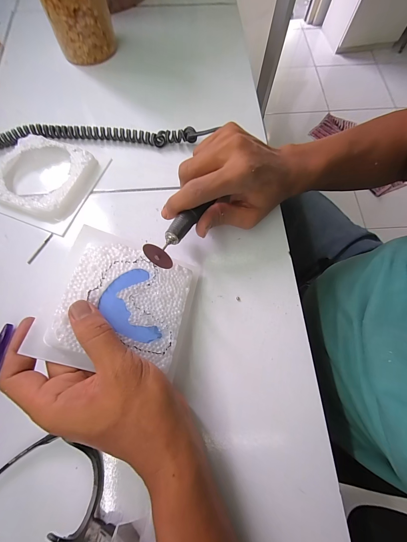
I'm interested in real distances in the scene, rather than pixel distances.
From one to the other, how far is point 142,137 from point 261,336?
298 millimetres

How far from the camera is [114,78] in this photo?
404 millimetres

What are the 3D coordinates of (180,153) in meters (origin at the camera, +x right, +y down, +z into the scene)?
(-0.032, -0.157, 0.329)

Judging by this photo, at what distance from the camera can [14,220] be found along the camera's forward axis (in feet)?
0.928

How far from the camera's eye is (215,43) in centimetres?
44.0

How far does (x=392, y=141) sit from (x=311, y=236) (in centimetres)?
24.4

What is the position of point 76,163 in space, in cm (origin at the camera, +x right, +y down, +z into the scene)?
(-16.0, -13.4, 29.8)

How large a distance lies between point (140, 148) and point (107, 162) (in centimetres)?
4.9

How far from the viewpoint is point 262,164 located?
0.235 meters

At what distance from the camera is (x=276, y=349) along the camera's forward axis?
24.3cm

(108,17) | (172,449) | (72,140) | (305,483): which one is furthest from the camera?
(108,17)

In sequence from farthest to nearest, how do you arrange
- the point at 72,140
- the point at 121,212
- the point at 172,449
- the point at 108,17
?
1. the point at 108,17
2. the point at 72,140
3. the point at 121,212
4. the point at 172,449

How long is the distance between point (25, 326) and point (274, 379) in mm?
229

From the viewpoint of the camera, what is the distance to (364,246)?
0.525m

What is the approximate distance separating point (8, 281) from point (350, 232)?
0.628m

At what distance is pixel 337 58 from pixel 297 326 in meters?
2.287

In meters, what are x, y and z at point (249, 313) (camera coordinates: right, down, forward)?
(0.049, 0.047, 0.255)

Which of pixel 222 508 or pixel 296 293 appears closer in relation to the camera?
pixel 222 508

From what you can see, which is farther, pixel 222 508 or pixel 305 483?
pixel 305 483

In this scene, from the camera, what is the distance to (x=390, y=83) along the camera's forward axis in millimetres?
1672

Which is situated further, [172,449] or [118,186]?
[118,186]

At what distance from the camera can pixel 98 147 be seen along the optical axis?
32.9 centimetres

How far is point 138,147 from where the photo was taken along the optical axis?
0.331 meters
